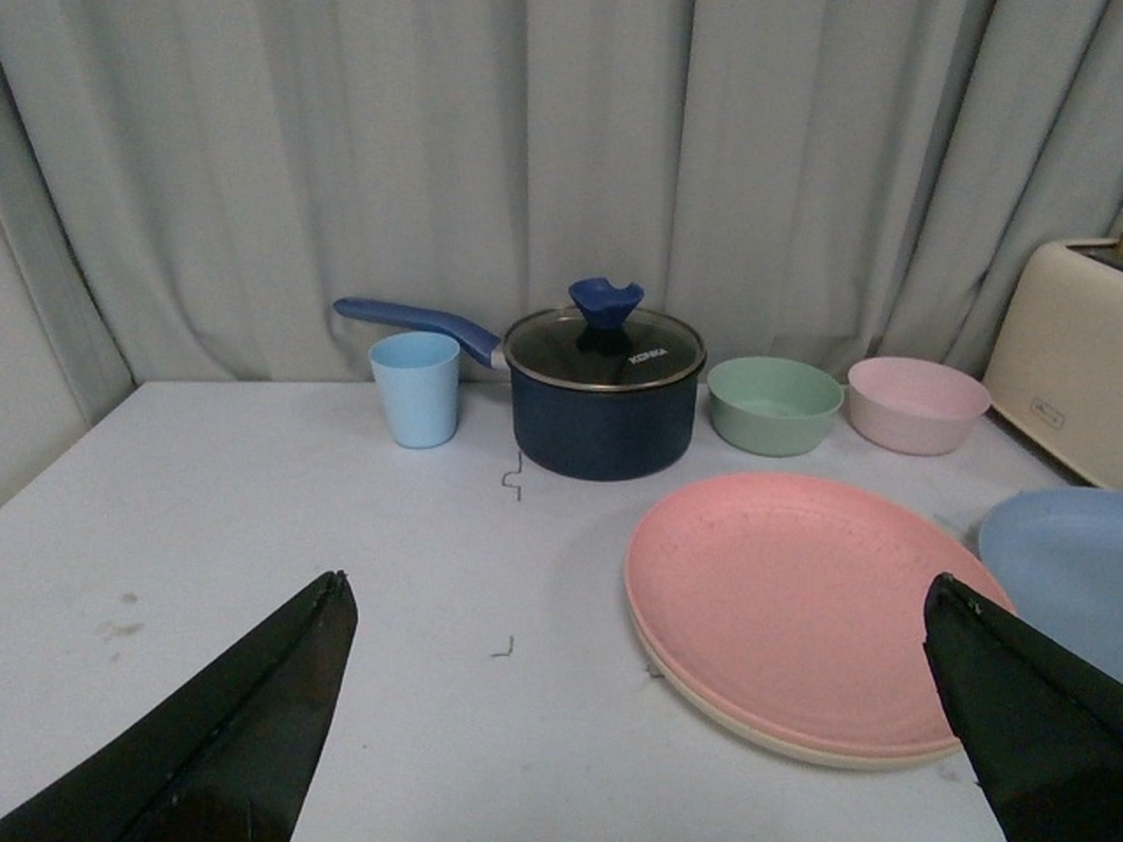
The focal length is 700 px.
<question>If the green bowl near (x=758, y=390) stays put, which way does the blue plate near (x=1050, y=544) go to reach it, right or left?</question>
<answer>Left.</answer>
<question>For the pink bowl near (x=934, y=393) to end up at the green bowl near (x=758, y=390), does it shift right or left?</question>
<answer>Left.</answer>
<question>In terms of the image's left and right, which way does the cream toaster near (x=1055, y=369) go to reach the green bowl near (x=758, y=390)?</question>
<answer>Left.</answer>
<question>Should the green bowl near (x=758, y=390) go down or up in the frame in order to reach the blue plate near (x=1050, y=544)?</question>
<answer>Down.</answer>
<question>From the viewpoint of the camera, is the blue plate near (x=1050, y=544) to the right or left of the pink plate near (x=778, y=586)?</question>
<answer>Right.</answer>
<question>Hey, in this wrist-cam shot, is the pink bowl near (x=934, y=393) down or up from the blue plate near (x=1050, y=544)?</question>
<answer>Up.</answer>
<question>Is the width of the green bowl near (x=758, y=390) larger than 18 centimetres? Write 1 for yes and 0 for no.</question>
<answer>0</answer>
